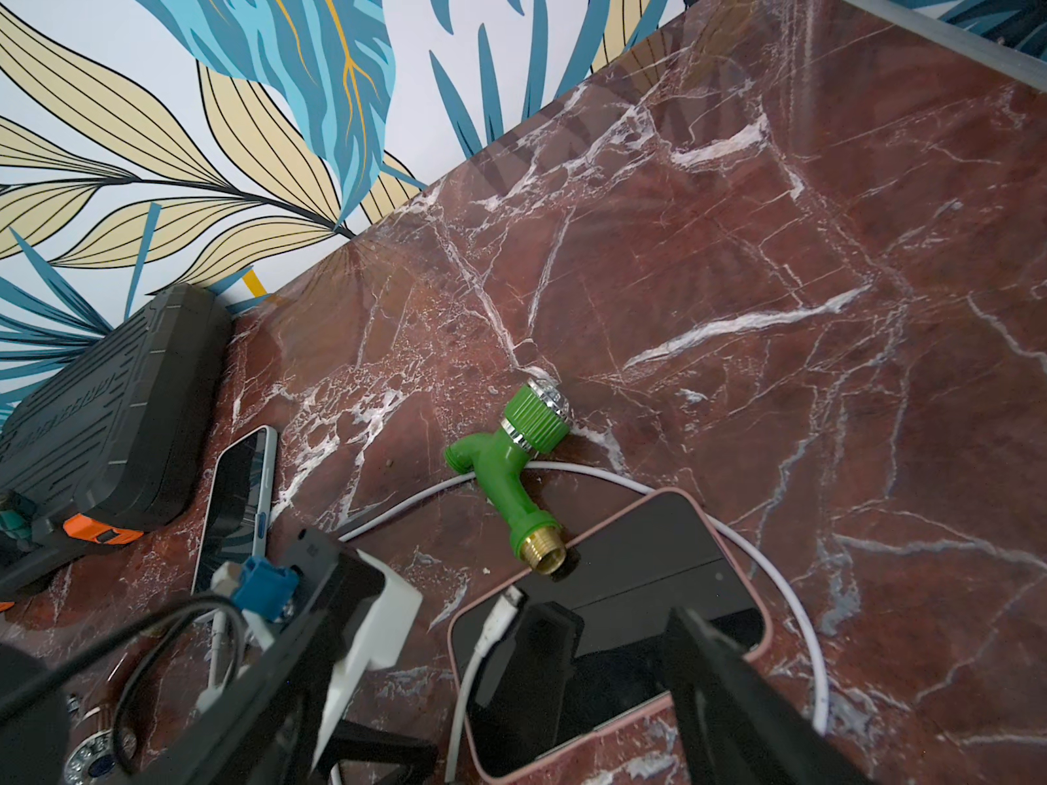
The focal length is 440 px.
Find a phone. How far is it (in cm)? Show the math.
Location: (569, 677)
Edges: (468, 701), (731, 560)
Size in pixels = sqrt((731 - 468)^2 + (701 - 560)^2) = 298 px
Physical size: about 14.5 cm
Distance = focal length * physical size / size in pixels = 440 * 14.5 / 298 = 21.4 cm
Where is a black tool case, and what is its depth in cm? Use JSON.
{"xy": [98, 448], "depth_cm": 41.7}
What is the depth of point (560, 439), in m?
0.26
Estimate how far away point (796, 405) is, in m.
0.22
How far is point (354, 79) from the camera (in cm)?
44.3
